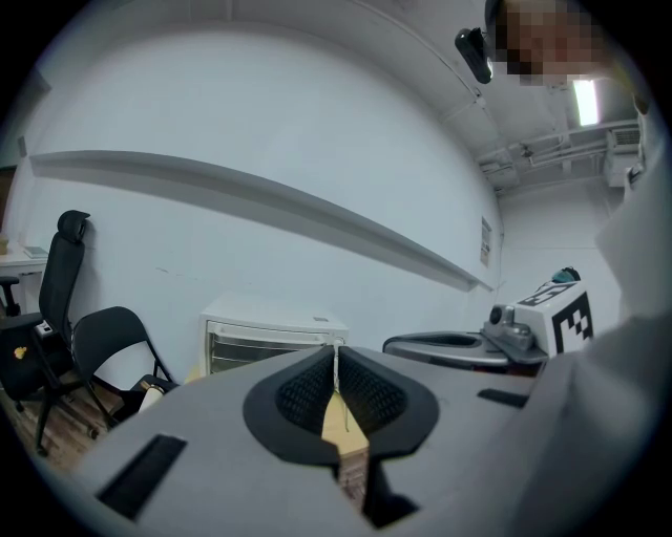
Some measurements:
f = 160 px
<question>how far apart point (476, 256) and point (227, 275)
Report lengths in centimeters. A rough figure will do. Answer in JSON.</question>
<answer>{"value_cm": 219}</answer>
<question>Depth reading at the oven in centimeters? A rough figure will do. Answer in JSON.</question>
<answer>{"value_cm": 38}</answer>
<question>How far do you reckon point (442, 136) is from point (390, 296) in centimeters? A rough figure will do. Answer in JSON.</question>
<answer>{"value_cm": 171}</answer>
